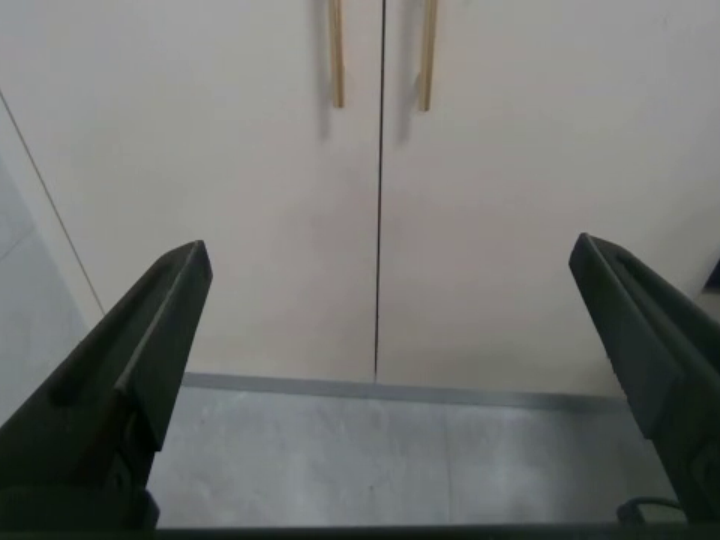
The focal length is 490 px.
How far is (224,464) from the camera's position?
2.472 ft

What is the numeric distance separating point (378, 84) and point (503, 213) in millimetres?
195

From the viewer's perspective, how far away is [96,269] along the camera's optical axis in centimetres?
63.3

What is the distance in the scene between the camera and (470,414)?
0.81m

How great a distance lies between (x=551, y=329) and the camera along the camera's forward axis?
64.3 centimetres

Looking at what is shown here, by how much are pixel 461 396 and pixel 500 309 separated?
250 mm

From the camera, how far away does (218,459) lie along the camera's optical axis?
0.76 m

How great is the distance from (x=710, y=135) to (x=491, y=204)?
0.694 feet

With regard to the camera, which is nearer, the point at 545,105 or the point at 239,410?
the point at 545,105

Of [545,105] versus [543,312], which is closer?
[545,105]

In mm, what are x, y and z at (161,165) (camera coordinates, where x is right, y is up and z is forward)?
(-217, 113, 530)

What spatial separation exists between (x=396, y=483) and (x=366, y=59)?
1.931 ft

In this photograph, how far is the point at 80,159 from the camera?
1.750 feet

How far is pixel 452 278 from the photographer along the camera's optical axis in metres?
0.60

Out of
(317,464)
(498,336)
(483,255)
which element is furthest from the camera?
(317,464)

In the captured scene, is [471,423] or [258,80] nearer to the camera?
[258,80]

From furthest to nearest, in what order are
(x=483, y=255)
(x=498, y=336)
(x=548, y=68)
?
(x=498, y=336) > (x=483, y=255) > (x=548, y=68)

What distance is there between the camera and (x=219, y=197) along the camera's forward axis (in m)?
0.55

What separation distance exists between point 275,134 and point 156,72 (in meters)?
0.12

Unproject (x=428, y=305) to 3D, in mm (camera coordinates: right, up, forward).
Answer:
(88, -47, 633)

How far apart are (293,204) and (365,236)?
9.0 centimetres

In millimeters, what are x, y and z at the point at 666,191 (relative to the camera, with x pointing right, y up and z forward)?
(317, 81, 503)

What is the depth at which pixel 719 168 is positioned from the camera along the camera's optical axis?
484 millimetres
